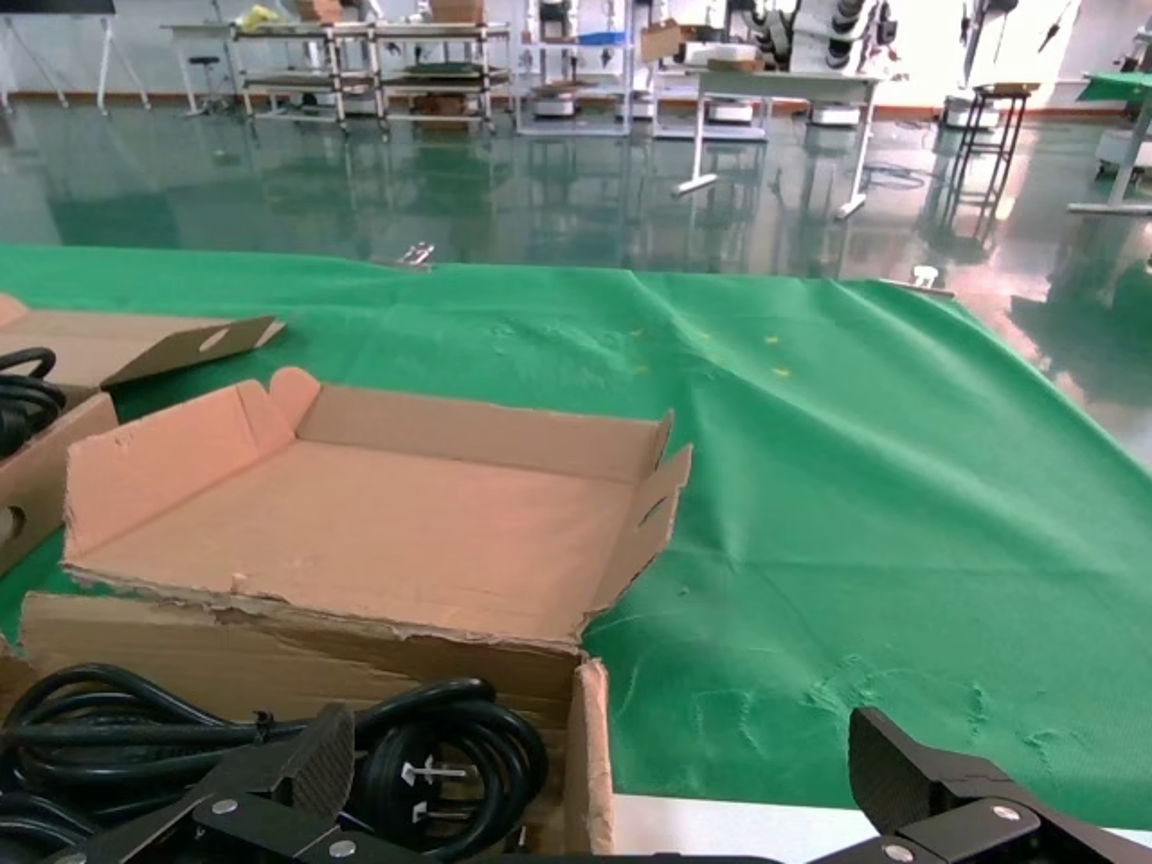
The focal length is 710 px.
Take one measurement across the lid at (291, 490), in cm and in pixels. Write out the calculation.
Real span ~ 26.8 cm
Edge pixels: (71, 462), (667, 538)
Span in the image = sqrt((667 - 71)**2 + (538 - 462)**2) = 601 px
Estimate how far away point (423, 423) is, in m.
0.449
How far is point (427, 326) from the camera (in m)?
0.597
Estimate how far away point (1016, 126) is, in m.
4.106
